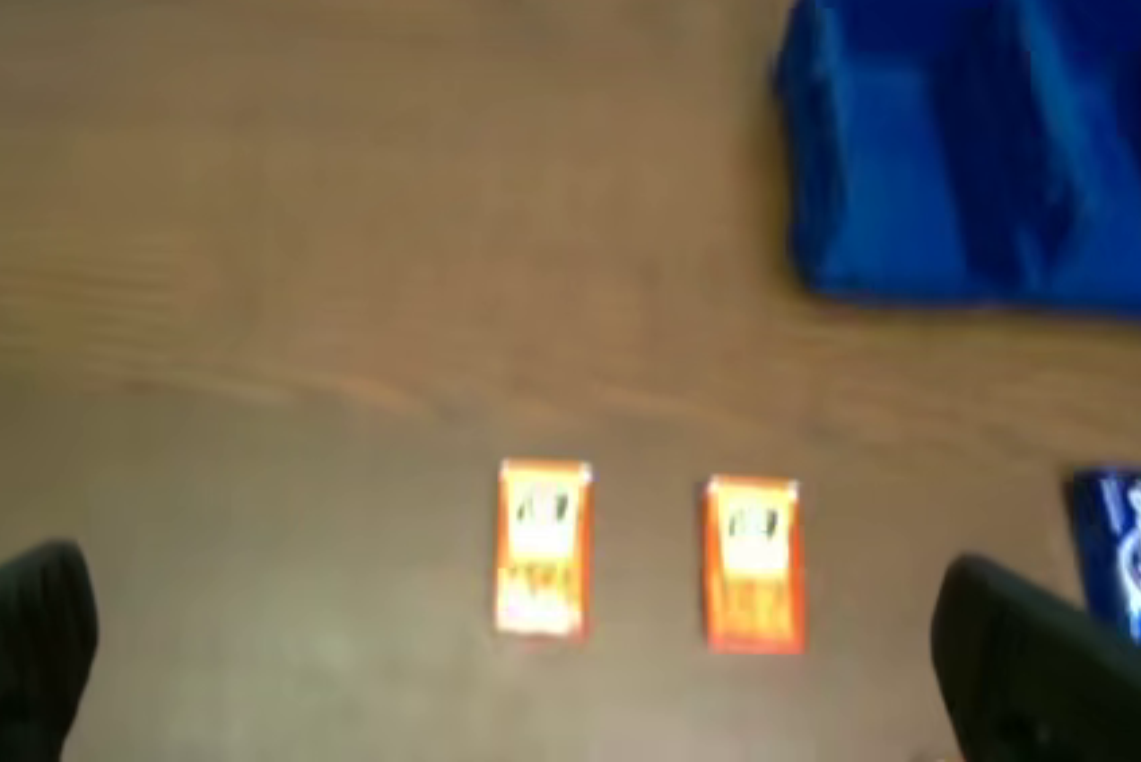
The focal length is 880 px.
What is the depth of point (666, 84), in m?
0.471
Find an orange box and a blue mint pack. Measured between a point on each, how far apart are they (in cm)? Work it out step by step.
Orange box: pixel (757, 572), depth ~ 34.9 cm
Blue mint pack: pixel (1134, 521), depth ~ 34.1 cm
Difference in the image plane ~ 14.9 cm
Depth difference = 34.9 - 34.1 = 0.8 cm
Distance = sqrt(difference in the image plane**2 + depth difference**2) = sqrt(14.9**2 + 0.8**2) = 14.9 cm
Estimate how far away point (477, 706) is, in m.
0.330
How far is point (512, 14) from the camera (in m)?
0.492
